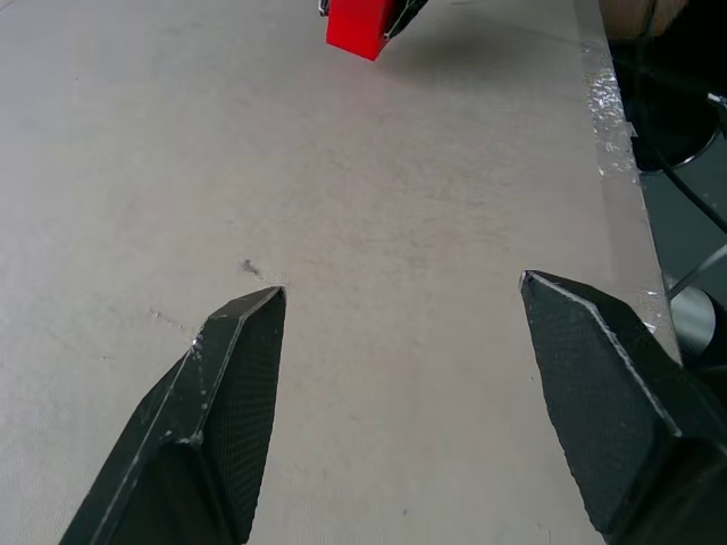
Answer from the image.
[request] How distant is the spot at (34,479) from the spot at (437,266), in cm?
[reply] That's roughly 15.4 cm.
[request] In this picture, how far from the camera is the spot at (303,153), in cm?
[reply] Somewhere near 22.4 cm.
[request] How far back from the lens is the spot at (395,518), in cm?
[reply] Depth: 13.1 cm.
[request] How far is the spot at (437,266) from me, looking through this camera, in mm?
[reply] Around 189 mm.
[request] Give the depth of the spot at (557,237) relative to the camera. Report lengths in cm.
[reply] 20.4 cm, roughly.
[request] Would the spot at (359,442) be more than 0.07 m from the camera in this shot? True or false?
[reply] True
